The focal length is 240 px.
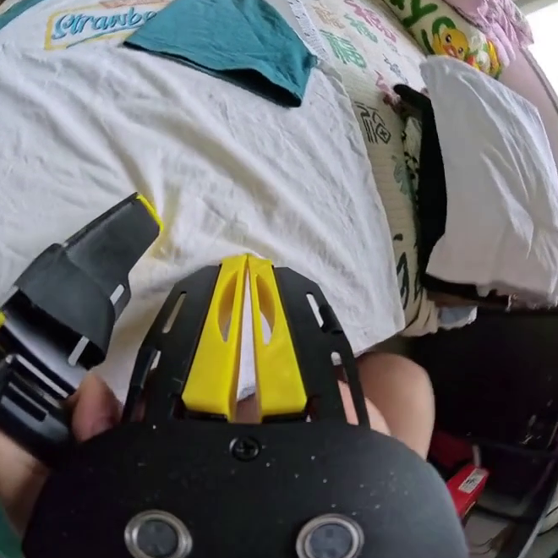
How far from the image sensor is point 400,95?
0.26 m

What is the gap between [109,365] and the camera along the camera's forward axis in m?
0.09

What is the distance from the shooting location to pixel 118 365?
96mm

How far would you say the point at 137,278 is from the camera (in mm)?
107

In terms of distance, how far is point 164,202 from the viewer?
0.369 feet

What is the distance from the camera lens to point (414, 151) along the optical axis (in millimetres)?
258
